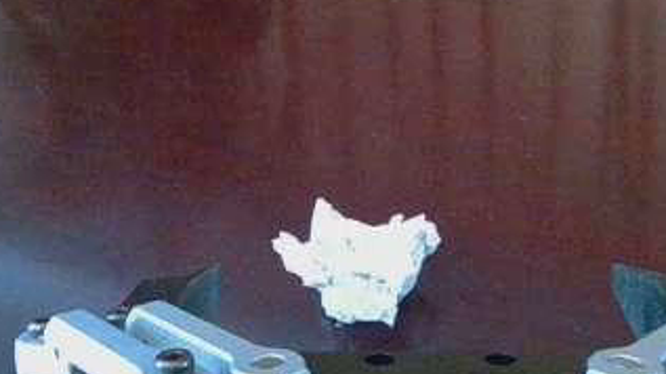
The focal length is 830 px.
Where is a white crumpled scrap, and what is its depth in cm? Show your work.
Position in the image: (358, 259)
Edges: (343, 321), (359, 222)
Span in pixels = sqrt((359 - 343)**2 + (321 - 222)**2) = 100 px
Actual span ~ 2.7 cm
Depth = focal length * actual span / span in pixels = 830 * 2.7 / 100 = 22.4 cm
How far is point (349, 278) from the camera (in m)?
0.22
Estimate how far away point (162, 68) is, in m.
0.39
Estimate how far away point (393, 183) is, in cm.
29.1
